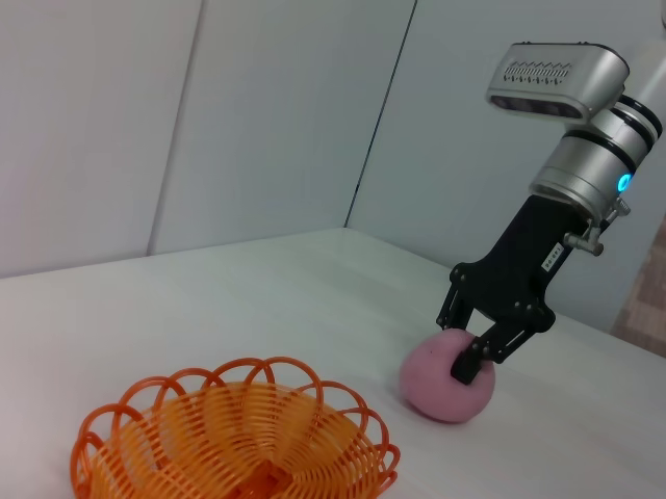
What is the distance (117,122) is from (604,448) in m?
0.457

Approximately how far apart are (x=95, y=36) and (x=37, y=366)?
0.241 meters

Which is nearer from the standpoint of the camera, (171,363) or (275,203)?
(171,363)

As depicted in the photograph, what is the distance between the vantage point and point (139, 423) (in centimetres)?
29.7

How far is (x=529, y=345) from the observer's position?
0.665m

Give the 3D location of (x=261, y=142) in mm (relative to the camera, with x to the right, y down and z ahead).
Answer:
(-70, -119, 687)

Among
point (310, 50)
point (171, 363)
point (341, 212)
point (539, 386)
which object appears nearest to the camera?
point (171, 363)

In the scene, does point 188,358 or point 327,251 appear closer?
point 188,358

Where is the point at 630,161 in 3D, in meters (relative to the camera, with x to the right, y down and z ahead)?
(0.202, -0.061, 0.426)

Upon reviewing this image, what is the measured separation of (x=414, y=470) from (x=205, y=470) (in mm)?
136

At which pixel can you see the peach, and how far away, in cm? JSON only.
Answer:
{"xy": [438, 388], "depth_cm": 43.4}

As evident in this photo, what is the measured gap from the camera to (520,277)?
429 millimetres

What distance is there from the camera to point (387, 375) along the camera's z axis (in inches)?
19.73

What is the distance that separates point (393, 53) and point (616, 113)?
0.494m

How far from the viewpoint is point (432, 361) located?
44.5 centimetres

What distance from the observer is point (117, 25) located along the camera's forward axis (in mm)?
478

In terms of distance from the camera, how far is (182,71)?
55.1 centimetres

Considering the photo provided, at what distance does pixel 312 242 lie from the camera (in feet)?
2.668
